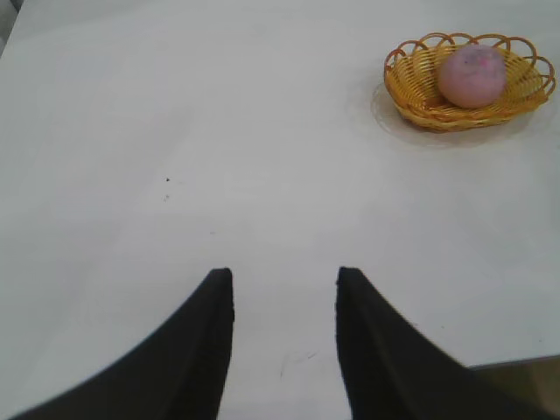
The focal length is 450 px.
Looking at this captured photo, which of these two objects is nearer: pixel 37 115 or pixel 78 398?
pixel 78 398

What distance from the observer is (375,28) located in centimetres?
54.9

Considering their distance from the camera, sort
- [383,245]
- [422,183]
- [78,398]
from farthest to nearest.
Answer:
[422,183]
[383,245]
[78,398]

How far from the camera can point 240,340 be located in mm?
333

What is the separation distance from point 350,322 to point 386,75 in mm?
370

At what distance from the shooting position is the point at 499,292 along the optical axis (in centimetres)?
35.4

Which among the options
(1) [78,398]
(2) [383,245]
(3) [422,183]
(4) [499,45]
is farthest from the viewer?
(4) [499,45]

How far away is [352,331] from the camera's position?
106 mm

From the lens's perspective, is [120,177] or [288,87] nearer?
[120,177]

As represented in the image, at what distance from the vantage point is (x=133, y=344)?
33.2 centimetres

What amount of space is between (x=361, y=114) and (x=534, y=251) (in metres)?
0.203

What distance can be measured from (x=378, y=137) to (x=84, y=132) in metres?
0.291

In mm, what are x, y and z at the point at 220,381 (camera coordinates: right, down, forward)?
(-16, 45, 110)

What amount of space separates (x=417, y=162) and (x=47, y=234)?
13.19 inches

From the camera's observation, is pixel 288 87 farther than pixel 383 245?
Yes

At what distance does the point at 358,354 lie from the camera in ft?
0.331

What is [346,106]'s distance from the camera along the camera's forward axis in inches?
18.63

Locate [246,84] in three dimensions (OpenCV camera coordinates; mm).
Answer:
(-43, -124, 492)

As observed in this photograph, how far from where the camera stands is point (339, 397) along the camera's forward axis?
31.1 centimetres

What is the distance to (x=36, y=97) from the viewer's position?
0.480 m

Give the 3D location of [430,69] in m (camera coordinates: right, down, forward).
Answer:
(0.148, -0.132, 0.467)

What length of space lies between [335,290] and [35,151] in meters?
0.313

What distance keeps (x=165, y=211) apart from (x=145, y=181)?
1.57 inches
